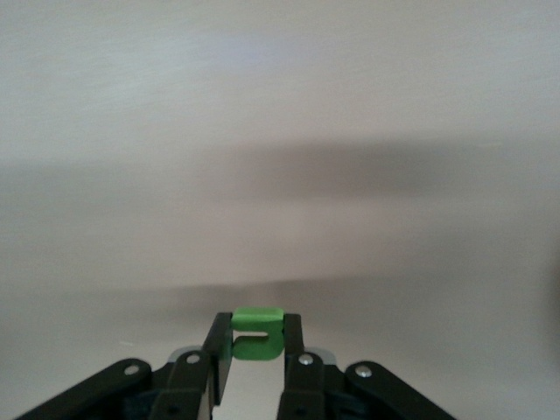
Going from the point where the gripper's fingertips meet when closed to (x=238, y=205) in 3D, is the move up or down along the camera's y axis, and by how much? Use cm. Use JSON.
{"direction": "up", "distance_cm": 6.3}

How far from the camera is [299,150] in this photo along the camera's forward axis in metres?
0.178

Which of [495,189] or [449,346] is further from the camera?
[449,346]

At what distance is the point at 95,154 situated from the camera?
7.04 inches

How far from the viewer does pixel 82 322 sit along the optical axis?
0.675 feet

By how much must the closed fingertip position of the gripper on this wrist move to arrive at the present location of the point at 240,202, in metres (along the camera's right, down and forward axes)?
(-0.012, -0.065, 0.021)

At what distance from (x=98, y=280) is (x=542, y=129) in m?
0.258

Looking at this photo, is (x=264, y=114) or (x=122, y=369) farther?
(x=264, y=114)

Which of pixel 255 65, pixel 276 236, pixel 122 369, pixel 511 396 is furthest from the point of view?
pixel 511 396

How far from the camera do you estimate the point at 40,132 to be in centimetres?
17.6

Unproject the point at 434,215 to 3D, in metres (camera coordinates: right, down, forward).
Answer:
(0.084, 0.002, 0.187)

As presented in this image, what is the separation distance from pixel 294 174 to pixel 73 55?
12.5 centimetres

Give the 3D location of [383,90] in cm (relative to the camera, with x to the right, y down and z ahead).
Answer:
(5.1, -6.1, 16.9)

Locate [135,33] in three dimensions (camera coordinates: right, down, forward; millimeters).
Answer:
(-72, -86, 163)

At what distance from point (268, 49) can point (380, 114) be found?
0.065m

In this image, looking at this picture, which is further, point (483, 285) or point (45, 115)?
point (483, 285)

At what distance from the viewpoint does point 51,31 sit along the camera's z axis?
163 mm

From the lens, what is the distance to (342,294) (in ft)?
0.655

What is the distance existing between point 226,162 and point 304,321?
10.5 centimetres

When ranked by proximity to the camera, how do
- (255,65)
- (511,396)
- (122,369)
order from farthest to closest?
1. (511,396)
2. (255,65)
3. (122,369)

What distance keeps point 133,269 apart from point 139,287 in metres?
0.012

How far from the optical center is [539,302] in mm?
201

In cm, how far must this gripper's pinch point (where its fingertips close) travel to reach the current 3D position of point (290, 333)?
3.1

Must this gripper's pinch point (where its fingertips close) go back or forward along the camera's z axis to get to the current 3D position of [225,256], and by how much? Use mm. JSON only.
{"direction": "forward", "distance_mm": 30}

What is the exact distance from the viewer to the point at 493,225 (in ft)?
0.617

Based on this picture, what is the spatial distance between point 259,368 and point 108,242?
0.392 feet

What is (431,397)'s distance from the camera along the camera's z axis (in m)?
0.220
